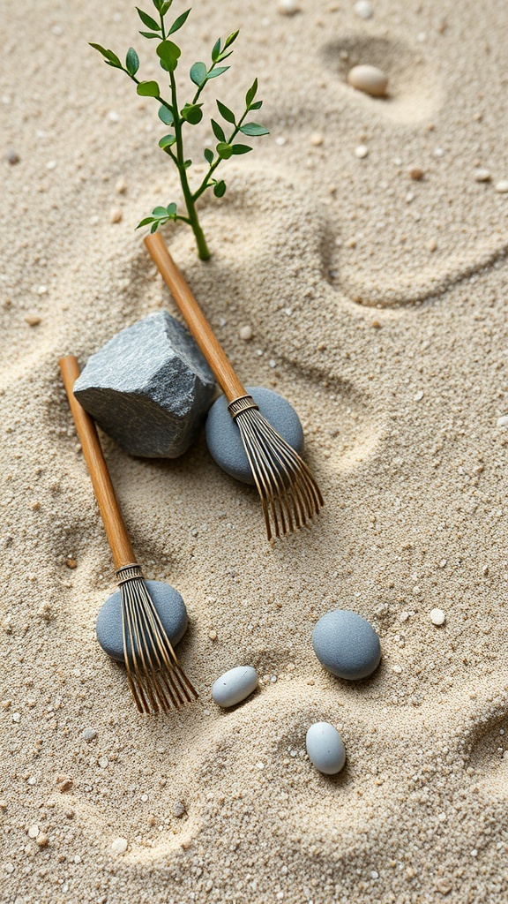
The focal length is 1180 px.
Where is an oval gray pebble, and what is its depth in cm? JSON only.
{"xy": [232, 439], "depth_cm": 42.4}
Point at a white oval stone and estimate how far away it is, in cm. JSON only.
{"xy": [325, 748], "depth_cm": 38.9}
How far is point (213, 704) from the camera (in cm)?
41.2
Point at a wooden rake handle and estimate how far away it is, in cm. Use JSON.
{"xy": [99, 470], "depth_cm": 42.9}
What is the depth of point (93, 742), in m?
0.407
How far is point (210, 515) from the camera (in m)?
0.433
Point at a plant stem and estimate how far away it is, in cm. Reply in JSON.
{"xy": [184, 177], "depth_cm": 42.4}
